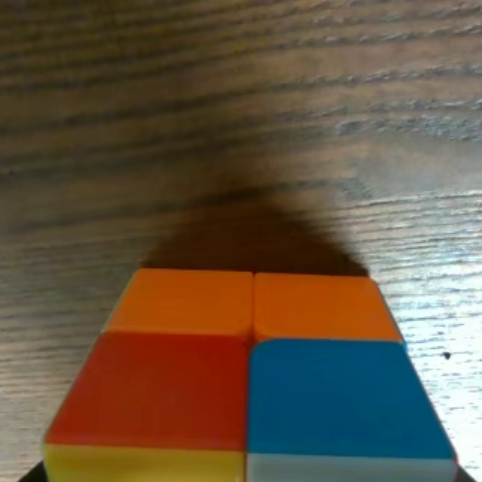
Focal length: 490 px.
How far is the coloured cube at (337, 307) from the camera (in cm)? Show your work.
Actual size ≈ 2.4 cm
Endpoints: (254, 307), (387, 307)
Apparent size = 387 - 254 = 133 px
Distance = focal length · actual size / apparent size = 490 · 2.4 / 133 = 8.8 cm
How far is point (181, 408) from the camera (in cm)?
6.4
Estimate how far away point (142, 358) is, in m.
0.073
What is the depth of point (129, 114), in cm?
9.1
